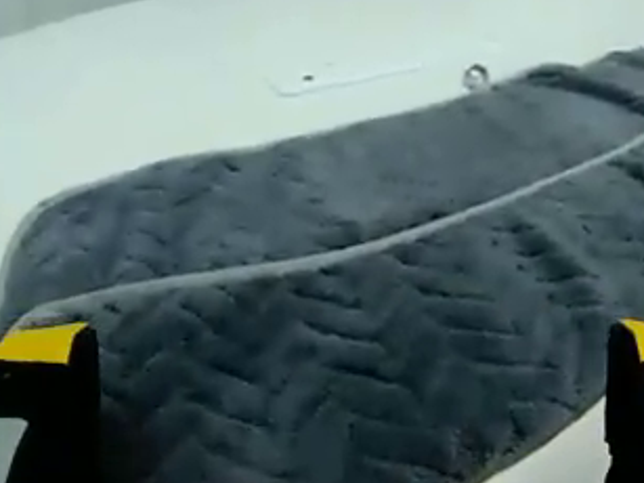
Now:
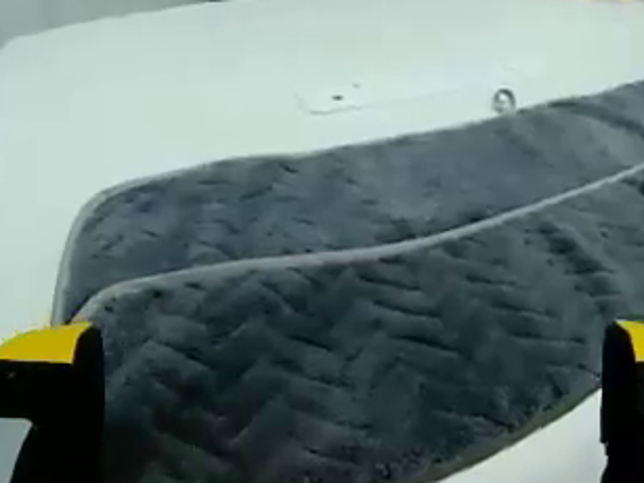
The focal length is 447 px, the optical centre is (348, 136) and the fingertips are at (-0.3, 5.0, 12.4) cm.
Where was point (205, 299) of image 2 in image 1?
[120, 323]
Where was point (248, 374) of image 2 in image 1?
[161, 411]
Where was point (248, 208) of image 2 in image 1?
[181, 216]
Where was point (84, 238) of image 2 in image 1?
[21, 254]
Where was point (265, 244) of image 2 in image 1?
[196, 256]
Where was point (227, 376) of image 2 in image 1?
[139, 413]
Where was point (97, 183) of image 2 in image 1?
[39, 194]
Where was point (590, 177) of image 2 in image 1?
[572, 160]
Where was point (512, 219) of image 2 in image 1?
[478, 215]
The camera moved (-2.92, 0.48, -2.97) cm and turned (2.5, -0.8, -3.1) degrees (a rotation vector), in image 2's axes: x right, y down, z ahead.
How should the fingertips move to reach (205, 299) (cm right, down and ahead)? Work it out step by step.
In image 1: (120, 323)
Lens distortion: too large to triangulate
Depth by eye: about 18.2 cm
Right of the camera: about -6.4 cm
Down from the camera: about 7.2 cm
From the fingertips = (right, down, depth) - fingertips = (-6.4, 7.2, 18.2) - (-0.3, 5.0, 12.4) = (-6.1, 2.2, 5.8) cm
Would closing now pinch that exact spot? no
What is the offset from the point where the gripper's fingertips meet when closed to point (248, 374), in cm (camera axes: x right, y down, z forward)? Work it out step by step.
In image 1: (161, 411)
Lens distortion: too large to triangulate
Depth by eye: about 14.6 cm
Right of the camera: about -3.7 cm
Down from the camera: about 8.8 cm
From the fingertips = (right, down, depth) - fingertips = (-3.7, 8.8, 14.6) - (-0.3, 5.0, 12.4) = (-3.4, 3.8, 2.2) cm
Would closing now pinch that exact spot? no
